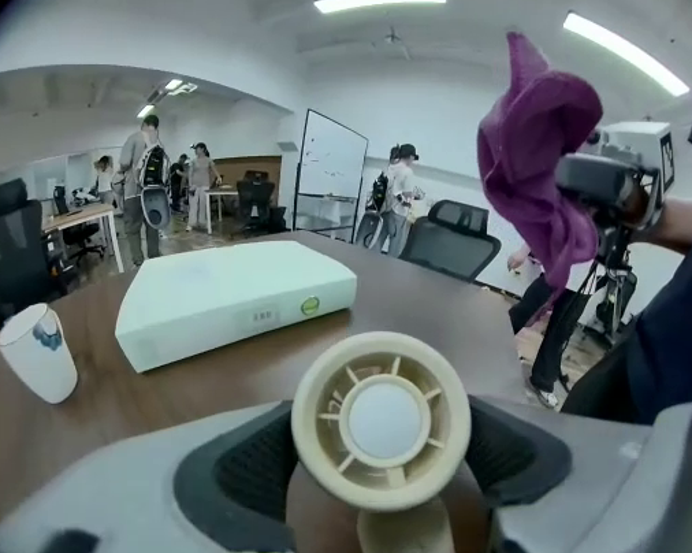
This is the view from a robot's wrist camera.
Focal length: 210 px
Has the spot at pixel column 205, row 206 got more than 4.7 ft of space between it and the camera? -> Yes.
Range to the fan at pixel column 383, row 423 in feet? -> The fan at pixel column 383, row 423 lies at roughly 0.2 ft from the camera.
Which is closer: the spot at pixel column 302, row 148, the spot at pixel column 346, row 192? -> Of the spot at pixel column 346, row 192 and the spot at pixel column 302, row 148, the one nearer the lens is the spot at pixel column 302, row 148.
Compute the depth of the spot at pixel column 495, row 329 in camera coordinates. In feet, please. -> By my estimate, the spot at pixel column 495, row 329 is 1.1 ft from the camera.
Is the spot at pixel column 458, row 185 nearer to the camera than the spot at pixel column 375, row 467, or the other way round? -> Of the spot at pixel column 375, row 467 and the spot at pixel column 458, row 185, the one in front from the camera's view is the spot at pixel column 375, row 467.
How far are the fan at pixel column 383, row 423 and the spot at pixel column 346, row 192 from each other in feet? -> Taking depth into account, the fan at pixel column 383, row 423 and the spot at pixel column 346, row 192 are 10.2 ft apart.
